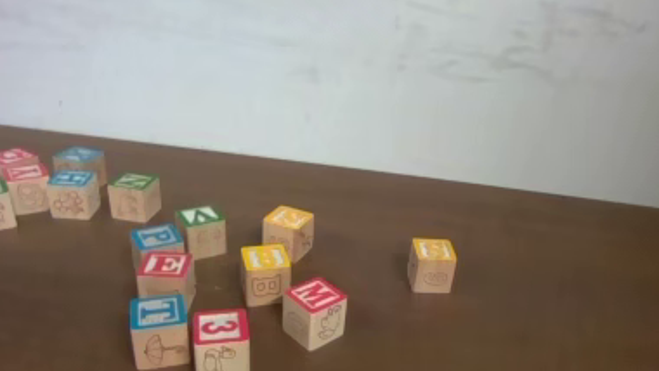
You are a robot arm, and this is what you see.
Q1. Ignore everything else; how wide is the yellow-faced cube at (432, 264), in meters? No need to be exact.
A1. 0.04 meters.

